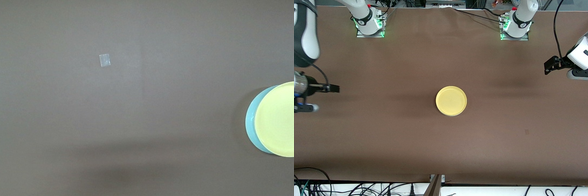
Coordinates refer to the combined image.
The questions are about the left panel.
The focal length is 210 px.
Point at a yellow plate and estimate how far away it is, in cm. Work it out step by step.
Location: (278, 118)
Edge pixels: (274, 88), (274, 153)
Apparent size = 153 - 88 = 65 px
Physical size ≈ 16.2 cm
Distance from the camera = focal length * physical size / apparent size = 210 * 16.2 / 65 = 52.3 cm
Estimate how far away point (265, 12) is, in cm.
50.8
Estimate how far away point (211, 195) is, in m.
0.569
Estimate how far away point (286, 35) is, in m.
0.513
